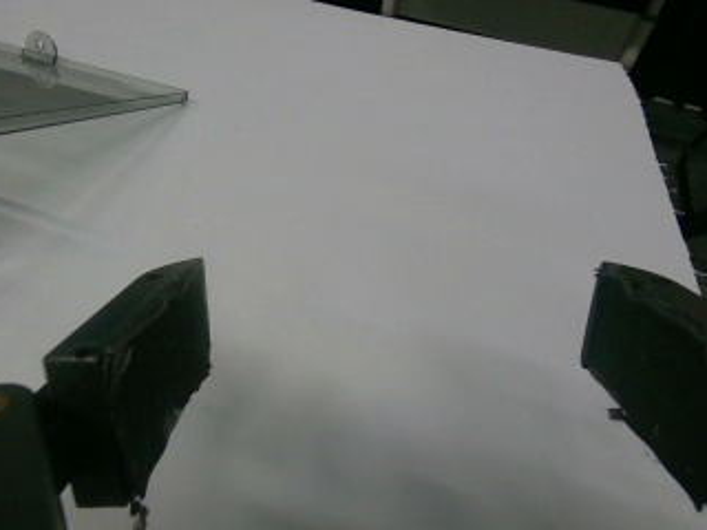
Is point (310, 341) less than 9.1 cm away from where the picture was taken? Nope.
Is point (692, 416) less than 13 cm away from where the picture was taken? Yep.
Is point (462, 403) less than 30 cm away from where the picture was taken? Yep.
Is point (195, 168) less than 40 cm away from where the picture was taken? Yep.
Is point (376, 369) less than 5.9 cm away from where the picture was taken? Nope.
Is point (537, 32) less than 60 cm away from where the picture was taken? Nope.
